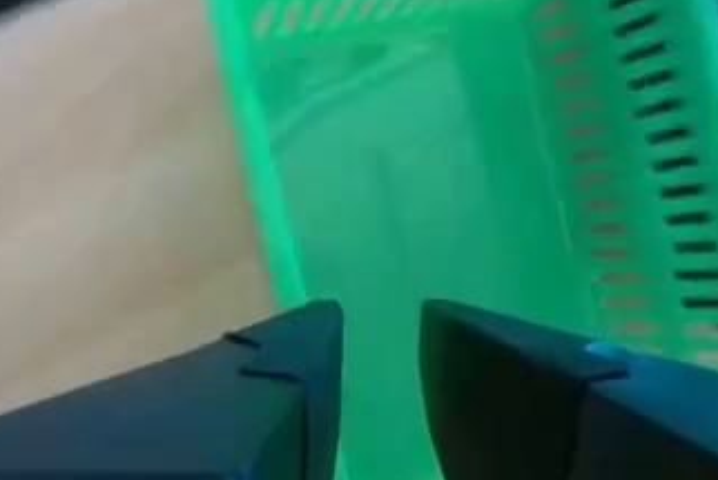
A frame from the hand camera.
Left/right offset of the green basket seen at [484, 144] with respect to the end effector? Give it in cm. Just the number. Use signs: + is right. 4.3
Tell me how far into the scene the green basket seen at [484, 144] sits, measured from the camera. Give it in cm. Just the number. 22.4
